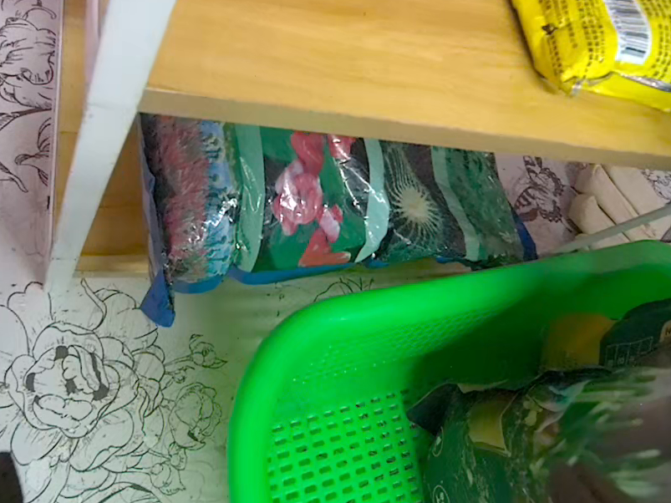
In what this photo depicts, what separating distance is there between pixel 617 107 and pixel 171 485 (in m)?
0.271

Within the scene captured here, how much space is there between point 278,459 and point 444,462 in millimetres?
93

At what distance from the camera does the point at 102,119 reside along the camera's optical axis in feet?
0.436

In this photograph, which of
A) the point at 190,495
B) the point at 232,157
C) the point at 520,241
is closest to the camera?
the point at 232,157

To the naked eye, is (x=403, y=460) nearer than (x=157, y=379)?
No

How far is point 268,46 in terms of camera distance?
0.149 meters

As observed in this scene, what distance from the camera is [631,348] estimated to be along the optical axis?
0.360m

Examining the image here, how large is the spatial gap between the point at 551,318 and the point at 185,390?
24.0 cm

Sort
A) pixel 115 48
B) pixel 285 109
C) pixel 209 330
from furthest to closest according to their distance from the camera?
pixel 209 330 > pixel 285 109 > pixel 115 48

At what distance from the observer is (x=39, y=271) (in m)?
0.298

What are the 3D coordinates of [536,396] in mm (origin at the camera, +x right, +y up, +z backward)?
(96, -64, -298)

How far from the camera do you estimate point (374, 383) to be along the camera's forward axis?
365 millimetres

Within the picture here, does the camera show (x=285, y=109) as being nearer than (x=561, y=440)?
Yes

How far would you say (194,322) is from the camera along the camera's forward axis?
0.333 m

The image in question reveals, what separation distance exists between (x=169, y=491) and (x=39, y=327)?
0.347ft

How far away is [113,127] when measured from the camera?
0.449ft

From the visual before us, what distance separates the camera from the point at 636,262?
1.277 ft

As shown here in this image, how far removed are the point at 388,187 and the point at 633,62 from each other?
135mm

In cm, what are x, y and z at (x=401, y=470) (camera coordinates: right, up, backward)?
(3.7, -12.3, -37.0)

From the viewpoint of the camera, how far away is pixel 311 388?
0.314 meters

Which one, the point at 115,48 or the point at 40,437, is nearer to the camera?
the point at 115,48

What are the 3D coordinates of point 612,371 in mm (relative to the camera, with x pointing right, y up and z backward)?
(118, -46, -265)

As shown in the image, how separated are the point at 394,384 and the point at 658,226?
341 mm
